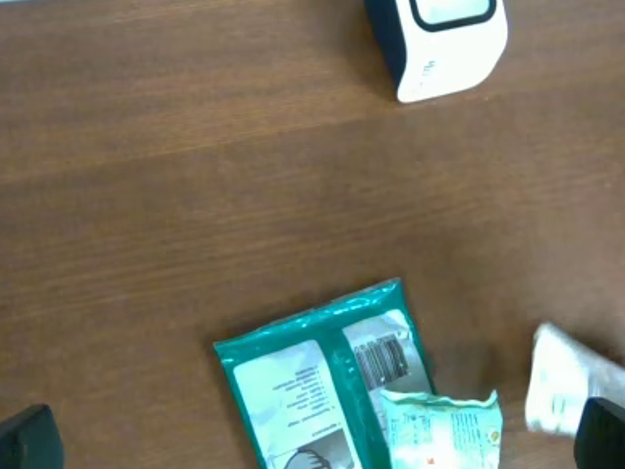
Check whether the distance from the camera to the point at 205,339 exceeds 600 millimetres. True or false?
false
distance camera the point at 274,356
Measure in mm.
352 millimetres
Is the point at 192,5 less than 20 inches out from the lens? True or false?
true
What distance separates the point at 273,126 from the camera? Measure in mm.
420 millimetres
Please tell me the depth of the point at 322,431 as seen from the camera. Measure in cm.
34 centimetres
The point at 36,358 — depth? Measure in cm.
34 centimetres
